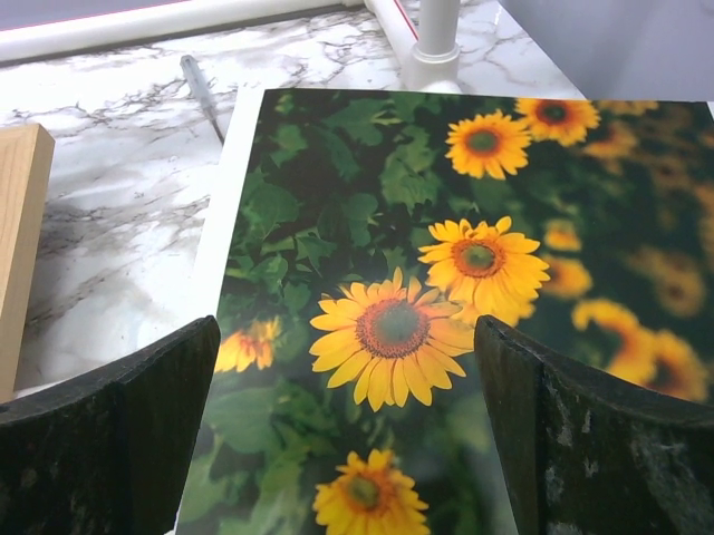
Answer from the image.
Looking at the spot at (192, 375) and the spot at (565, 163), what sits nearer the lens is the spot at (192, 375).
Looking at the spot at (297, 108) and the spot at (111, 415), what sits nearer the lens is the spot at (111, 415).
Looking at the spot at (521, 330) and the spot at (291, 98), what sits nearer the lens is the spot at (521, 330).
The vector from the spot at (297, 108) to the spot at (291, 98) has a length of 0.4 inches.
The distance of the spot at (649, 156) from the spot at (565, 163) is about 1.9 inches.
